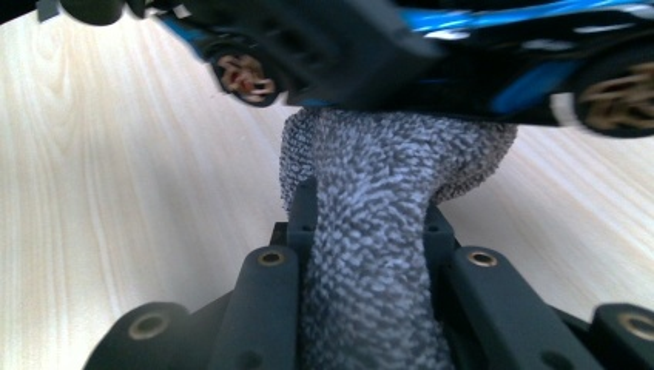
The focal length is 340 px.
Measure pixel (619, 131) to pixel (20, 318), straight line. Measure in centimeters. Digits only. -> 24.6
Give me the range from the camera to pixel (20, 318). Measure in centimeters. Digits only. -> 16.7
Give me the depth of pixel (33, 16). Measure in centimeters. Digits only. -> 34.6
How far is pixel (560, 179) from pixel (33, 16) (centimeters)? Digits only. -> 48.7
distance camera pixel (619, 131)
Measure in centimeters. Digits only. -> 6.6
